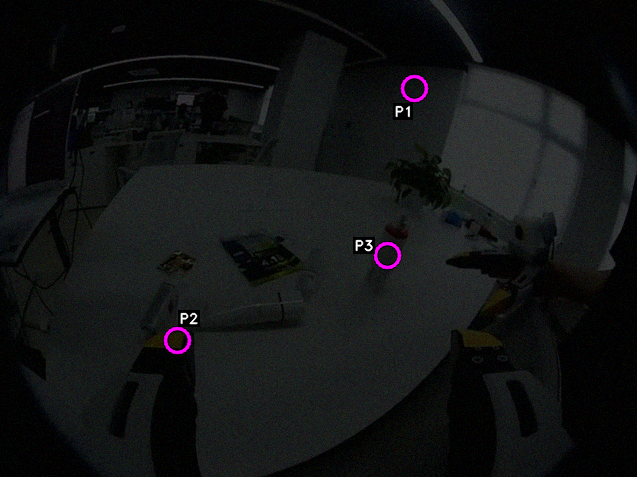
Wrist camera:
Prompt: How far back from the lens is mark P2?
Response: Mark P2 is at a depth of 7.8 cm.

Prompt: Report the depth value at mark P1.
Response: From the viewpoint of this photo, mark P1 is 226.1 cm away.

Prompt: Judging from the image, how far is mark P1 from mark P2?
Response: The actual distance between mark P1 and mark P2 is close to 339.6 cm.

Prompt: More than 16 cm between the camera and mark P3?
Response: yes

